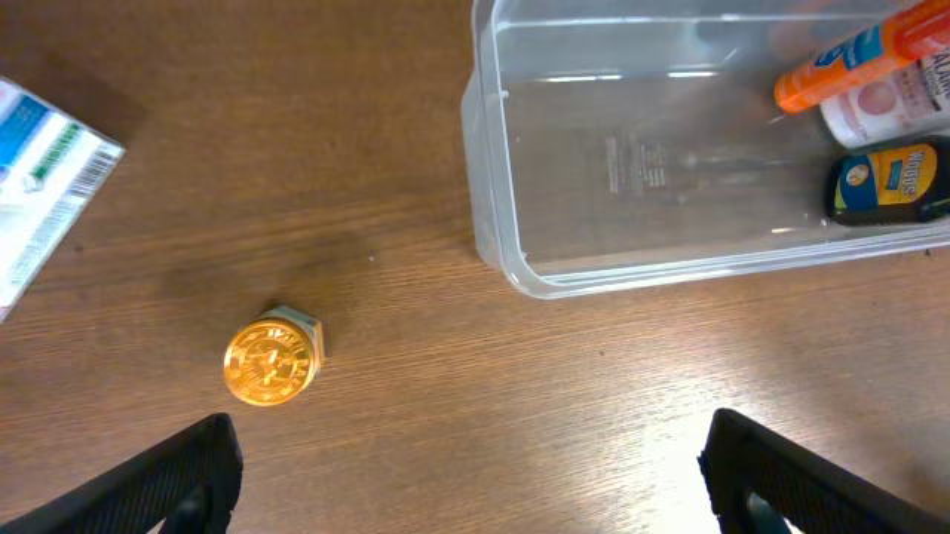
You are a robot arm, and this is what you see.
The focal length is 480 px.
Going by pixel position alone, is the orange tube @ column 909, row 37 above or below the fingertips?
Above.
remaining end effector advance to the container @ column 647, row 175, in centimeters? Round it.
About 23 cm.
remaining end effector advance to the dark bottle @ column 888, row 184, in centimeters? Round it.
About 22 cm.
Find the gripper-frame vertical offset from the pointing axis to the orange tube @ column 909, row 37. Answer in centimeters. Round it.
7 cm up.
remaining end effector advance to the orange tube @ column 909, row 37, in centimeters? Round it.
About 20 cm.
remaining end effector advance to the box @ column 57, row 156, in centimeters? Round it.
About 15 cm.
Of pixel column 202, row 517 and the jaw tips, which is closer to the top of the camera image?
The jaw tips.
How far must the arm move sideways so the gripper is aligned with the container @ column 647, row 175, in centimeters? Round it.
11 cm to the right.
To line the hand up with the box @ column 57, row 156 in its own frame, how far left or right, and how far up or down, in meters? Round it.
0.20 m to the left; 0.02 m up.
